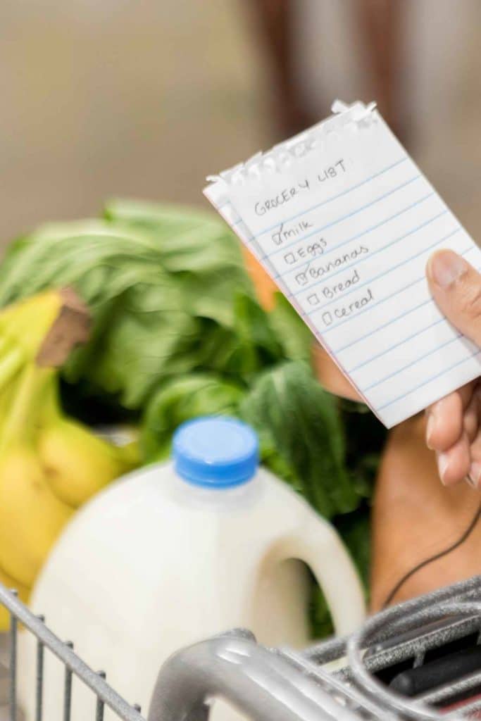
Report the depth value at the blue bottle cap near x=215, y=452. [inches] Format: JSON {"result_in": 31.9}
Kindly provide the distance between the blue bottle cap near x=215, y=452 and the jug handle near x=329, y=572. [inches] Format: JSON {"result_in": 3.2}
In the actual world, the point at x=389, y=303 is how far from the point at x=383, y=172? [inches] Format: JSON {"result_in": 2.3}
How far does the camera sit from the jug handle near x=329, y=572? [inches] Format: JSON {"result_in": 32.4}
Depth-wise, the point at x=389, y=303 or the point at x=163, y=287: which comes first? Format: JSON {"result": "point at x=389, y=303"}
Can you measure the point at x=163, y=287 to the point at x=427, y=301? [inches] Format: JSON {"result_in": 8.8}
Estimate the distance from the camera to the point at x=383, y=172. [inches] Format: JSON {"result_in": 29.7}
